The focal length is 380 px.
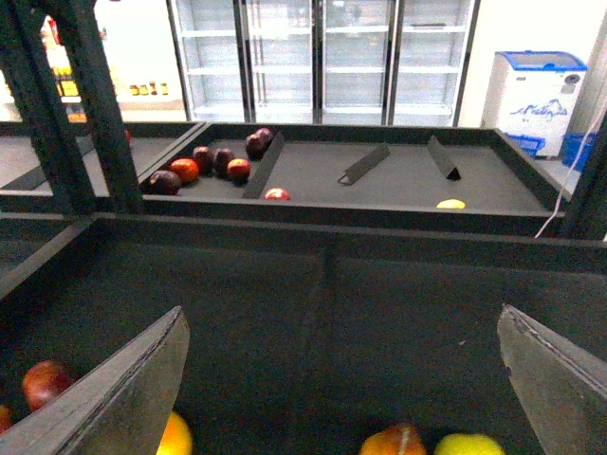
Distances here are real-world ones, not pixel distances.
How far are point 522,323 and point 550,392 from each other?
16 millimetres

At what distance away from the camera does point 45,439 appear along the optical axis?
2.30 inches

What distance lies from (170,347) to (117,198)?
0.915m

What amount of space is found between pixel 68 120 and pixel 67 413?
0.914 metres

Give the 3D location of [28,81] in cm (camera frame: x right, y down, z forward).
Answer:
(-52.5, -28.7, 71.5)

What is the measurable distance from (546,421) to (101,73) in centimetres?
90.7

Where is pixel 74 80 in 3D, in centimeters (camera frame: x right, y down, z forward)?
(-47.1, -31.2, 76.8)

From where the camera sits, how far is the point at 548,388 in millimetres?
82

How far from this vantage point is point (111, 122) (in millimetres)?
815

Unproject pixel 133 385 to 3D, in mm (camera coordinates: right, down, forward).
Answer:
(-33, 30, 72)

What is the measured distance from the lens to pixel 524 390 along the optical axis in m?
0.088

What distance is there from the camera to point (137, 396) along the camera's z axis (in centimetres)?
7.4

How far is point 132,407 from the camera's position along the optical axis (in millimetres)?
72

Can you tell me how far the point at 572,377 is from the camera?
0.075 m

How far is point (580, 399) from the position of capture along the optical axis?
74 millimetres

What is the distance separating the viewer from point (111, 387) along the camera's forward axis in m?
0.069
